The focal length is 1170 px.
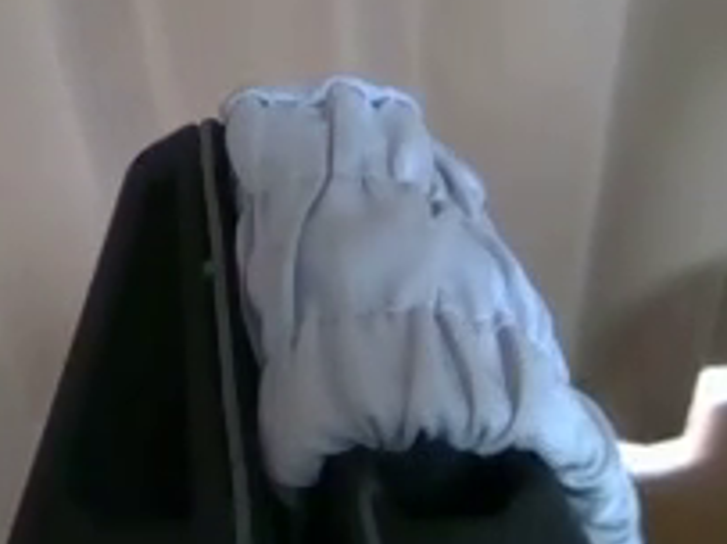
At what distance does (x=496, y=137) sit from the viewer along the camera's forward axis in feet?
2.875

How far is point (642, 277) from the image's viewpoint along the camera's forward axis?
108.4 cm

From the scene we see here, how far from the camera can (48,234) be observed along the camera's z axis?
70.5cm

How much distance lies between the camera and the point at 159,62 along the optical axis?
2.305 ft

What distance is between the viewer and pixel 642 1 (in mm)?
849

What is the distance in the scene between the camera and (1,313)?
75.5 centimetres

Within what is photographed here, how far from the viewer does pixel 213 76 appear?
28.69 inches

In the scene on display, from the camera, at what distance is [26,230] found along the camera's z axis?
2.306 feet

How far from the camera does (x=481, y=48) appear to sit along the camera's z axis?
81.7cm
